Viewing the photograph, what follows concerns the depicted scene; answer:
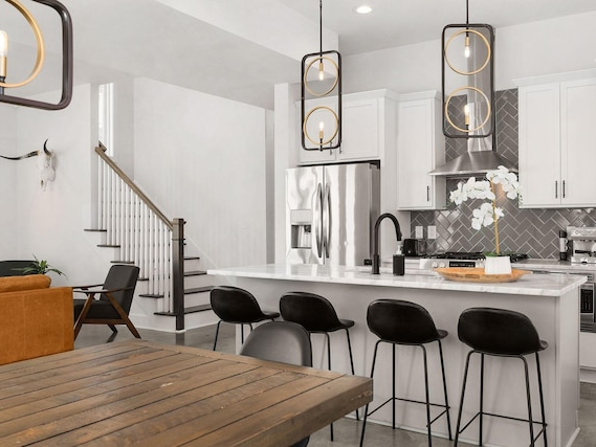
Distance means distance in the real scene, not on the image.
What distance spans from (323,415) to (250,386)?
316 mm

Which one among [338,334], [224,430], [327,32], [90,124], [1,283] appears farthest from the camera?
[90,124]

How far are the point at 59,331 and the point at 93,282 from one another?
3.37 m

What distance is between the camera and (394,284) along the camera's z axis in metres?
3.64

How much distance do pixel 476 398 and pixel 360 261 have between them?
2.57m

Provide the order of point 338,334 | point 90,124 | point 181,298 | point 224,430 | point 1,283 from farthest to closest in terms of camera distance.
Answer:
point 90,124 > point 181,298 > point 1,283 > point 338,334 > point 224,430

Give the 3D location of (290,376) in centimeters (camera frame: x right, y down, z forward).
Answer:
(-3, 58, 227)

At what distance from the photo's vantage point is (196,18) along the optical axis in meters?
4.49

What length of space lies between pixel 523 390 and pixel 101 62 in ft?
14.5

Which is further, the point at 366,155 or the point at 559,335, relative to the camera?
the point at 366,155

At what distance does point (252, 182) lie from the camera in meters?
8.54

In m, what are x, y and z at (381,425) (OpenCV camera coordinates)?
(0.54, 1.31, 3.87)

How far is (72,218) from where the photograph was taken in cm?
902

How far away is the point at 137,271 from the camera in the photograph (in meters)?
6.87

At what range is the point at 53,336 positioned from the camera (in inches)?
210

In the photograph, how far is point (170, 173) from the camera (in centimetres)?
923

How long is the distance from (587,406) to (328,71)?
3.91 m

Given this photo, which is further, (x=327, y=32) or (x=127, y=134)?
(x=127, y=134)

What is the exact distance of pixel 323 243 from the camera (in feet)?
20.2

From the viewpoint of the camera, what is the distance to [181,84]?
639cm

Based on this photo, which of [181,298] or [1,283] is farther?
[181,298]

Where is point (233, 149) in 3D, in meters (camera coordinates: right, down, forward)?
(-0.93, -1.07, 8.65)

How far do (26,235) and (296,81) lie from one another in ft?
19.1
